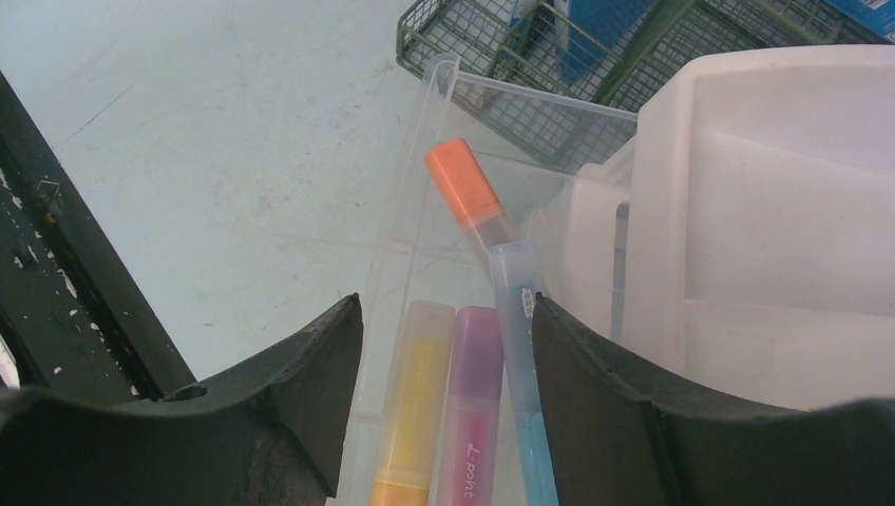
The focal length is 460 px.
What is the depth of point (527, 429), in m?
0.189
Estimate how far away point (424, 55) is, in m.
0.427
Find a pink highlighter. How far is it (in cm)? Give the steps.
Pixel: (476, 357)
Opposite edges: (446, 405), (498, 410)
Size in pixels = sqrt((498 - 446)^2 + (410 - 405)^2) = 52 px
Actual size ≈ 2.2 cm
Depth = focal length * actual size / size in pixels = 460 * 2.2 / 52 = 19.5 cm
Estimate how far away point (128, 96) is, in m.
0.367
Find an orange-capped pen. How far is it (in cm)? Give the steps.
Pixel: (464, 187)
Opposite edges: (453, 213), (493, 191)
Size in pixels = sqrt((493 - 453)^2 + (213 - 191)^2) = 46 px
Actual size ≈ 2.2 cm
Depth = focal length * actual size / size in pixels = 460 * 2.2 / 46 = 22.0 cm
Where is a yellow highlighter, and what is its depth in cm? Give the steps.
Pixel: (415, 400)
Opposite edges: (386, 401), (441, 410)
Size in pixels = sqrt((441 - 386)^2 + (410 - 401)^2) = 56 px
Actual size ≈ 2.4 cm
Depth = focal length * actual size / size in pixels = 460 * 2.4 / 56 = 19.7 cm
